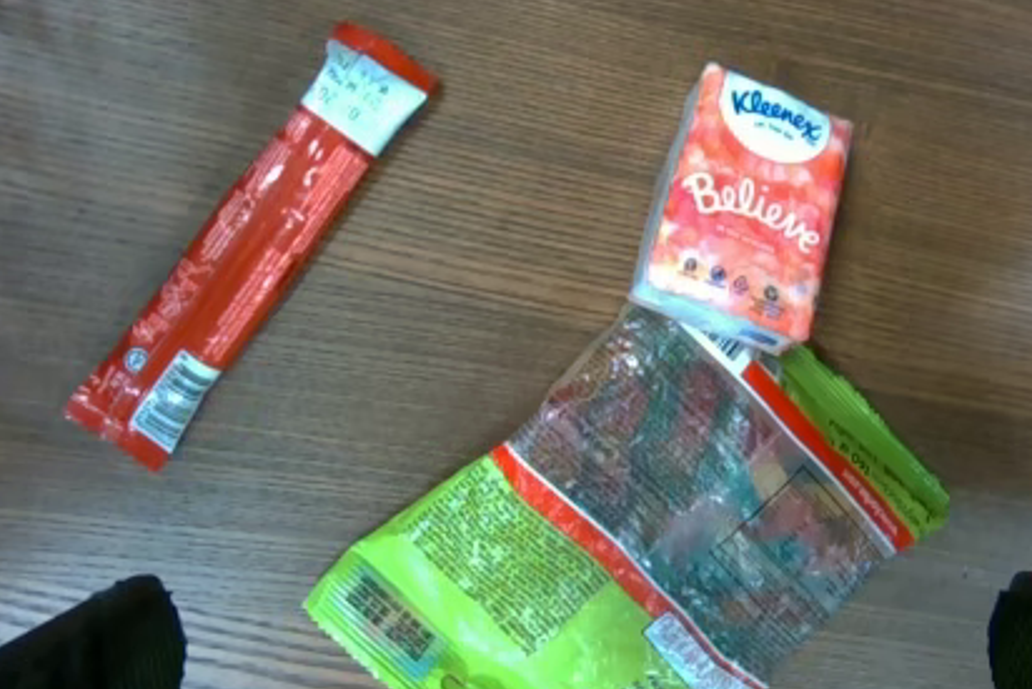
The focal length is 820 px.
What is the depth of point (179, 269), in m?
0.247
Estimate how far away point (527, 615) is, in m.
0.262
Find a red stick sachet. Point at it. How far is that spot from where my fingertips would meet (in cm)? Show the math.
Where the fingertips would meet: pixel (582, 620), depth ~ 9.5 cm
Red stick sachet: pixel (134, 402), depth ~ 25.2 cm
Forward = object depth - fingertip depth = 25.2 - 9.5 = 15.7 cm
Right of the fingertips ~ -14.1 cm
Down from the fingertips ~ -1.2 cm
Straight-line distance = sqrt(forward**2 + right**2 + down**2) = sqrt(15.7**2 + (-14.1)**2 + (-1.2)**2) = 21.1 cm
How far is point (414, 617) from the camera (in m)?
0.262
